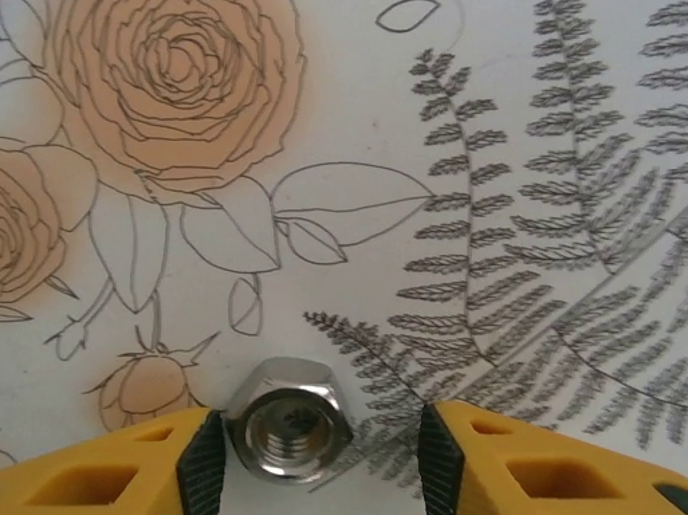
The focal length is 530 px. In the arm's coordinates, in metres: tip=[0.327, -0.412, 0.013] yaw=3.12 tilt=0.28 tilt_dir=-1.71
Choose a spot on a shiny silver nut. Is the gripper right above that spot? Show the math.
Shiny silver nut: pixel (287, 419)
Going straight down, the gripper lands at: (321, 430)
Offset right in the picture ≈ -0.006 m
Offset up in the picture ≈ 0.003 m
Picture right, in the arm's axes = (cos(yaw), sin(yaw)) = (cos(3.12), sin(3.12)) = (-1.000, 0.022)
Picture up, in the arm's axes = (-sin(yaw), cos(yaw)) = (-0.022, -1.000)
Move = offset right · picture right + offset up · picture up = -0.006 · (-1.000, 0.022) + 0.003 · (-0.022, -1.000) = (0.006, -0.003) m
Target = tip + move = (0.327, -0.412) + (0.006, -0.003) = (0.333, -0.415) m
Distance to move = √(0.006² + (-0.003)²) = 0.007 m
Lined up (within 0.02 m)? 0.007 < 0.02, so yes
